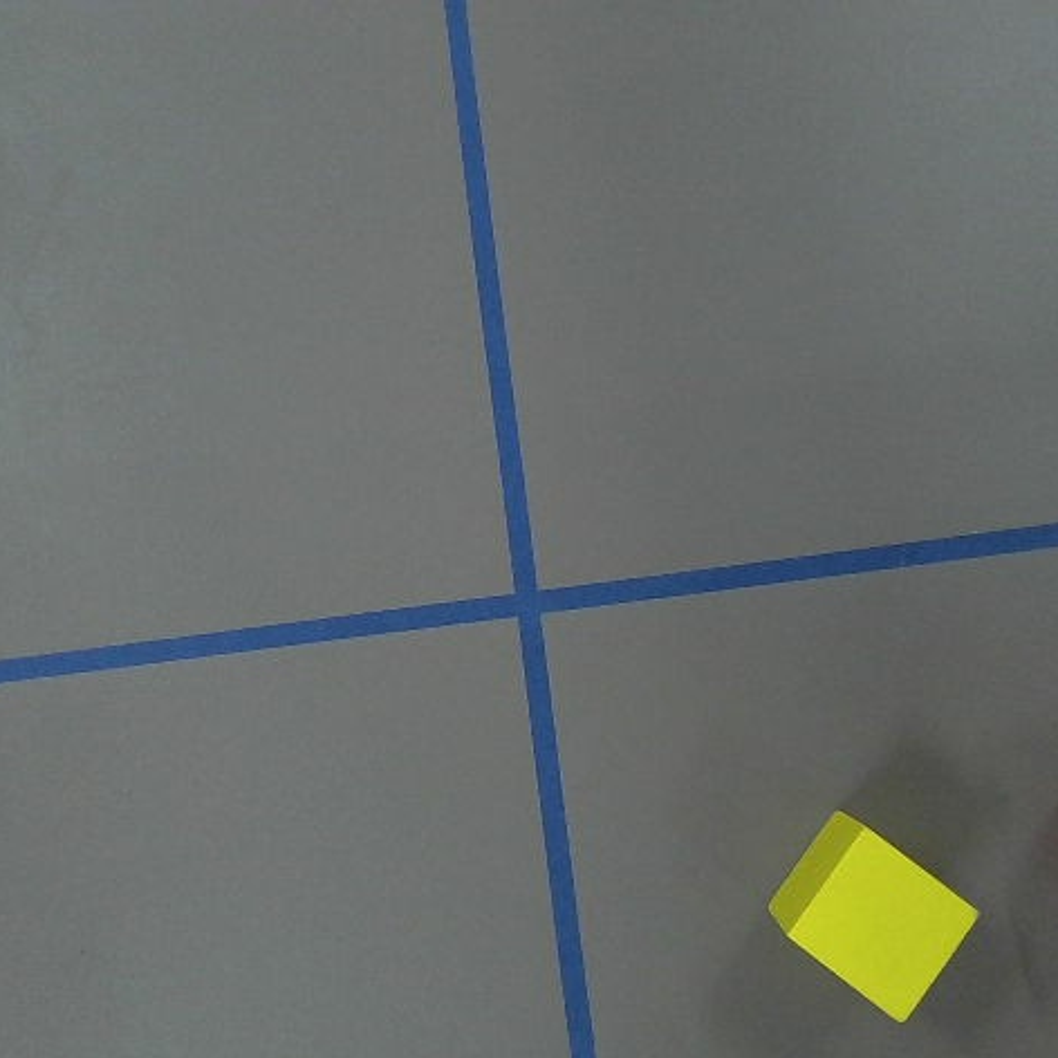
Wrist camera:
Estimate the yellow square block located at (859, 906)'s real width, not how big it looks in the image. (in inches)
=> 2.5 in
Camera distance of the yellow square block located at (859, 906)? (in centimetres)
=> 37.8 cm
